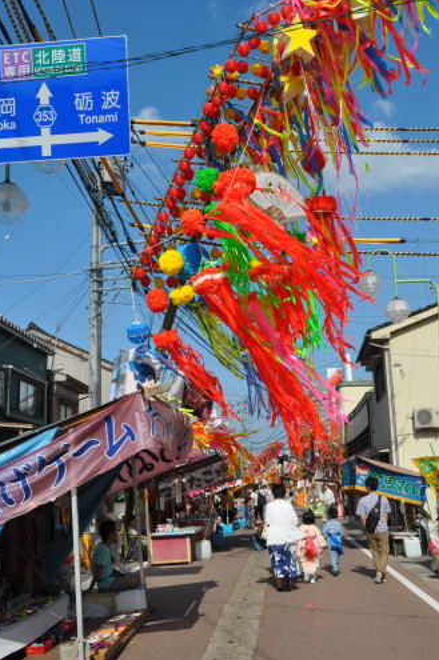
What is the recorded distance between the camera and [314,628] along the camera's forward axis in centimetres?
891

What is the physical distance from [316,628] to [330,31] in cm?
695

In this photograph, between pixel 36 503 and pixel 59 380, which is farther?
pixel 59 380

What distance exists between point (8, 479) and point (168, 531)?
1204cm

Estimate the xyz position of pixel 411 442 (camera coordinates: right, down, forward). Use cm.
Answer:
(682, 397, 2559)

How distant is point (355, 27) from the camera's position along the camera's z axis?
285 inches

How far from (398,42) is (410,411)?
20.0 metres

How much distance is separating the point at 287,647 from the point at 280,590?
4.58 meters

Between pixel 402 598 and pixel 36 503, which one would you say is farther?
pixel 402 598

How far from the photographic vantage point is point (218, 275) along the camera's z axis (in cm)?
824

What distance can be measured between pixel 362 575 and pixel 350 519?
2406cm

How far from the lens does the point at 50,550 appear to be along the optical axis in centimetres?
995

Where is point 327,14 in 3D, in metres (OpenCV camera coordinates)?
(1.10, -3.22, 7.23)

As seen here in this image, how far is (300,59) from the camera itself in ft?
25.3

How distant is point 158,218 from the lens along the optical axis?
986cm

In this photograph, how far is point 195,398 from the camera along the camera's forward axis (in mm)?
15026

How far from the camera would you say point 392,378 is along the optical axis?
84.8 ft

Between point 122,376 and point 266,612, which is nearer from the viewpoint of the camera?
point 266,612

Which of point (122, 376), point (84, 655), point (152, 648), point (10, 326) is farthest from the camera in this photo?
point (10, 326)

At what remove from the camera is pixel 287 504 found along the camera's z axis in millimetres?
12264

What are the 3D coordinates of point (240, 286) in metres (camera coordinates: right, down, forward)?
(0.24, -0.50, 8.15)

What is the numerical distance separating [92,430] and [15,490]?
91 centimetres

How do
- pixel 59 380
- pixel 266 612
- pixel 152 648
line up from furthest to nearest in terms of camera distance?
1. pixel 59 380
2. pixel 266 612
3. pixel 152 648
